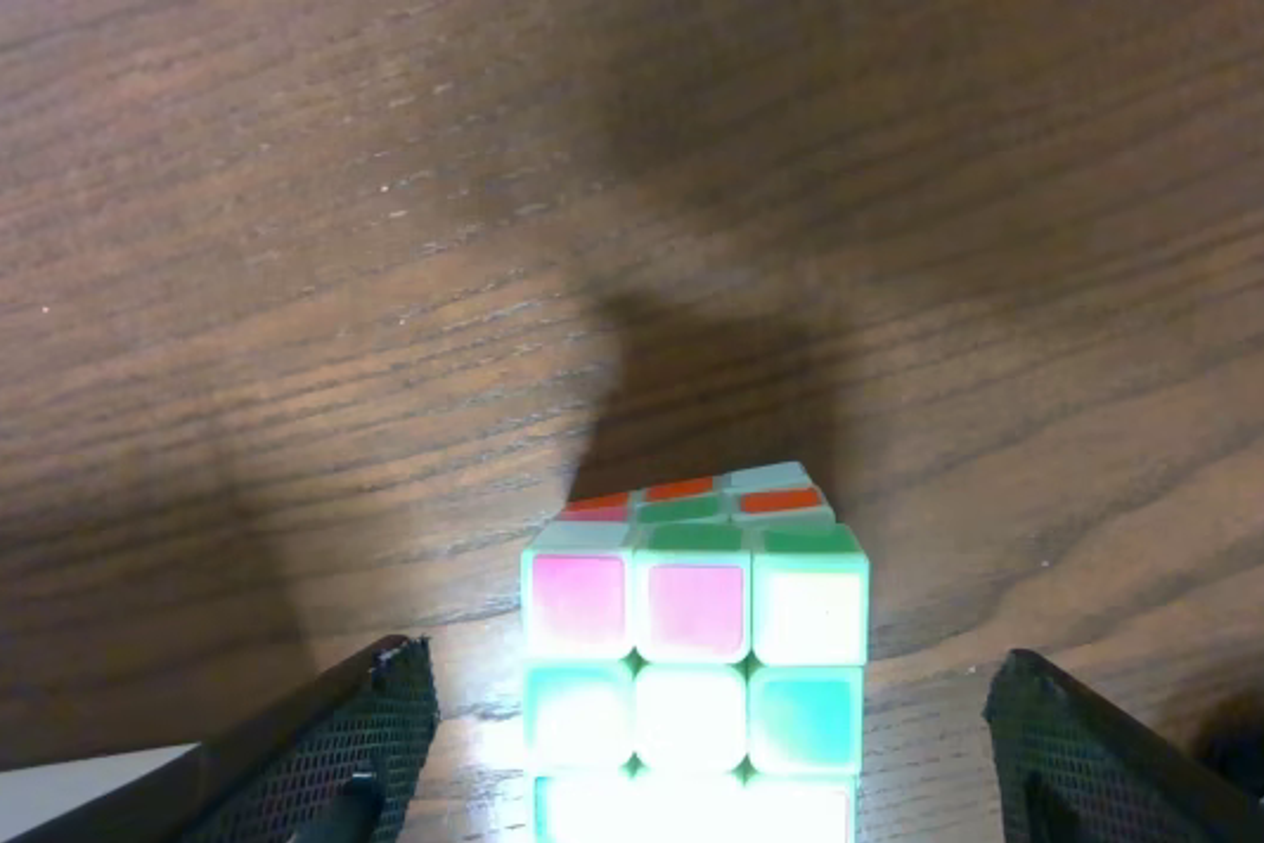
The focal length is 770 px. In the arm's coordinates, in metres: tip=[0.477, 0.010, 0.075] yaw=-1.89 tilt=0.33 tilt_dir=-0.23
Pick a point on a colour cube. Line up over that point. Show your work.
Colour cube: at (694, 576)
Spot straight below the gripper: (710, 624)
Gap right in the image ≈ -0.003 m
Gap up in the image ≈ 0.009 m
Image right, in the arm's axes = (cos(yaw), sin(yaw)) = (cos(-1.89), sin(-1.89)) = (-0.314, -0.949)
Image up, in the arm's axes = (-sin(yaw), cos(yaw)) = (0.949, -0.314)
Move = gap right · image right + gap up · image up = -0.003 · (-0.314, -0.949) + 0.009 · (0.949, -0.314) = (0.009, 0.000) m
New position = tip + move = (0.477, 0.010) + (0.009, 0.000) = (0.486, 0.010) m
Distance to move = √(0.009² + 0.000²) = 0.009 m
Lined up already (within 0.02 m)? 0.009 < 0.02, so yes
